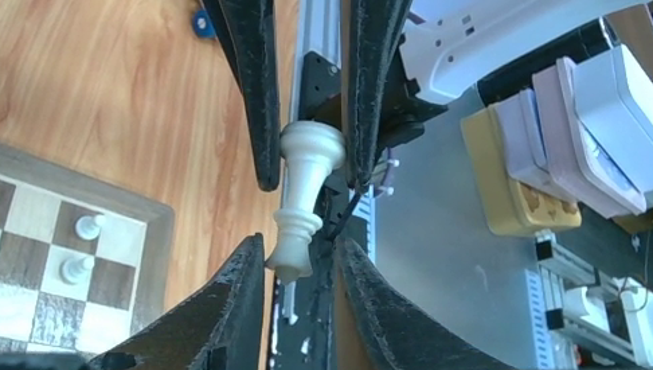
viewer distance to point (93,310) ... 36.5 cm
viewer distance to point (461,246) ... 76.3 cm
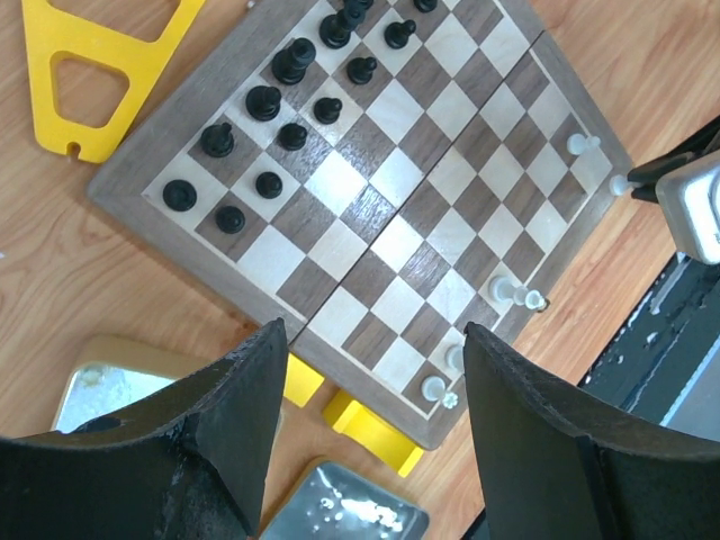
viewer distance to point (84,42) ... 25.7 cm
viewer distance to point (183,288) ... 30.5 cm
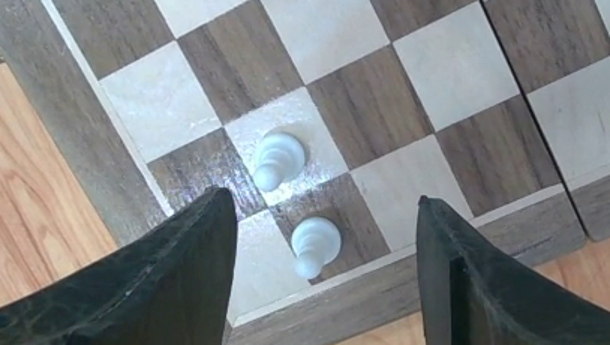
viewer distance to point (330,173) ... 20.6 cm
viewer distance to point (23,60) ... 21.2 cm
